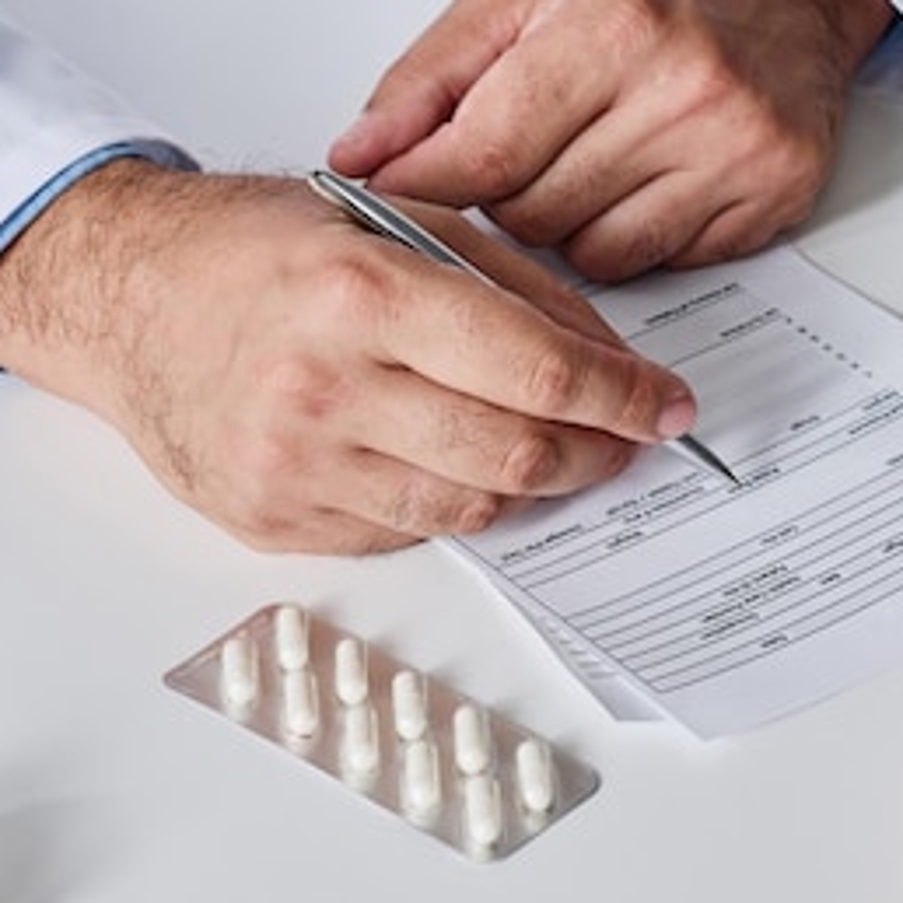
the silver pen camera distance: 1018 mm
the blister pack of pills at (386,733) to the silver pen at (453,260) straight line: 121 mm
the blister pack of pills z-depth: 961 mm
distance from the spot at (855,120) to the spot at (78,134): 214 mm
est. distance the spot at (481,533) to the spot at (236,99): 184 mm
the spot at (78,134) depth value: 1062 mm
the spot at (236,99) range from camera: 1144 mm
